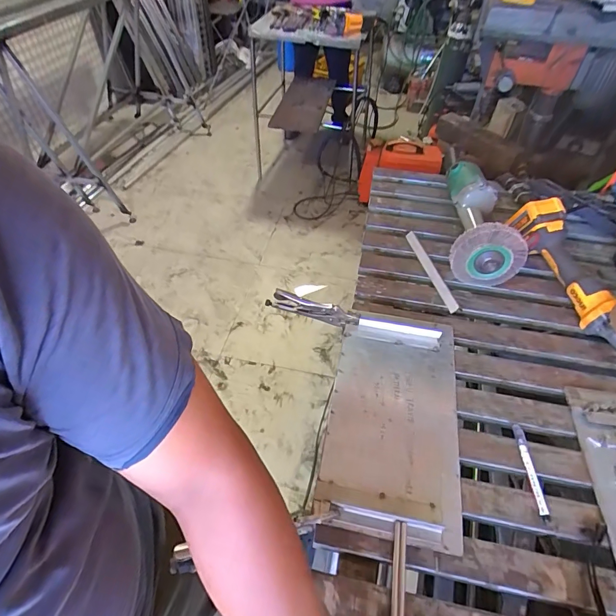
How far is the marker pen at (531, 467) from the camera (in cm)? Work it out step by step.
Opposite edges: (515, 424), (546, 519)
True size across the view ≈ 14.6 cm
Size in pixels = √((546 − 515)² + (519 − 424)²) = 100 px
Focal length ≈ 380 px
Depth = focal length × true size ÷ size in pixels = 380 × 14.6 ÷ 100 = 55.5 cm
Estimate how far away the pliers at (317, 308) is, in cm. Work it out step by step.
Opposite edges: (273, 297), (358, 322)
True size across the view ≈ 16.8 cm
Size in pixels = √((358 − 273)² + (322 − 297)²) = 89 px
Depth = focal length × true size ÷ size in pixels = 380 × 16.8 ÷ 89 = 71.7 cm
